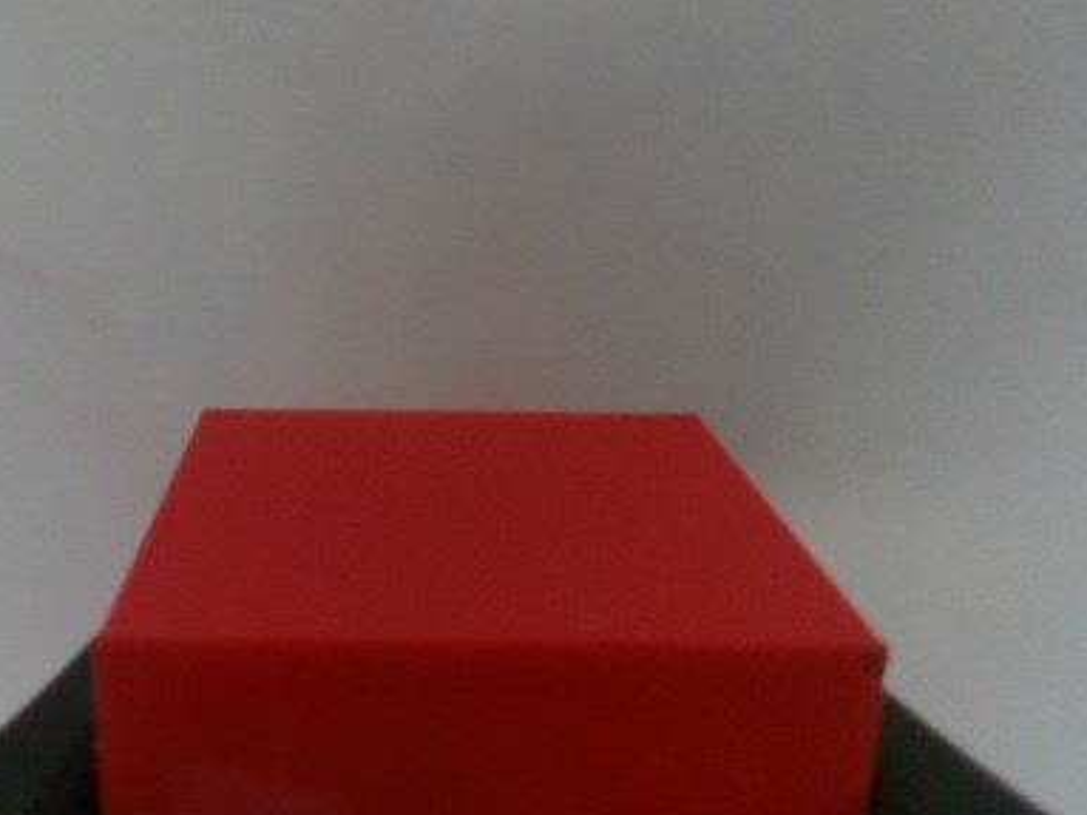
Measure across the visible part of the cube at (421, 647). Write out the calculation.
Physical size ≈ 5.6 cm
Edges: (95, 647), (881, 647)
Size in the image = 881 - 95 = 786 px
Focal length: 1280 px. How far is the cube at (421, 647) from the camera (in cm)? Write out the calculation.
Distance = focal length × physical size / size in the image = 1280 × 5.6 / 786 = 9.1 cm
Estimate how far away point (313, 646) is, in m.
0.091
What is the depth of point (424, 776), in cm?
9.3
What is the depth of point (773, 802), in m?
0.094
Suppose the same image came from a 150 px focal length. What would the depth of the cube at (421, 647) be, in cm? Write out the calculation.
Distance = focal length × physical size / size in the image = 150 × 5.6 / 786 = 1.1 cm
